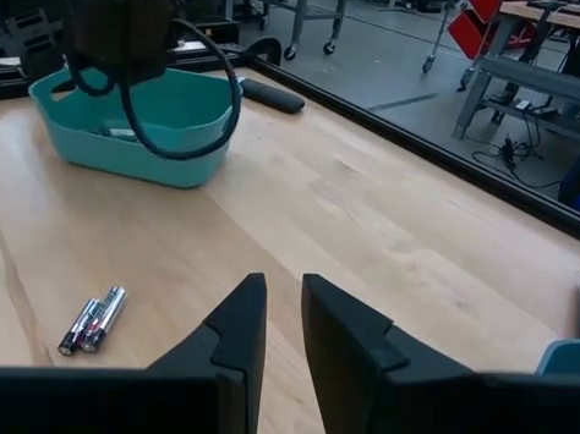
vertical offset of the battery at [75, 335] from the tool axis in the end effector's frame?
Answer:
down: 11 cm
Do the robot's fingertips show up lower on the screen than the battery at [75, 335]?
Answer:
no
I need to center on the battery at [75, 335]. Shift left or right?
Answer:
left
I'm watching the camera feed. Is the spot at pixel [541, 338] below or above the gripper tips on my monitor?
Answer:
below
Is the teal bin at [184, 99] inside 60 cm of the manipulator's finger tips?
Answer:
yes
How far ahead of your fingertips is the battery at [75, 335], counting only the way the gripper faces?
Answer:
12 cm
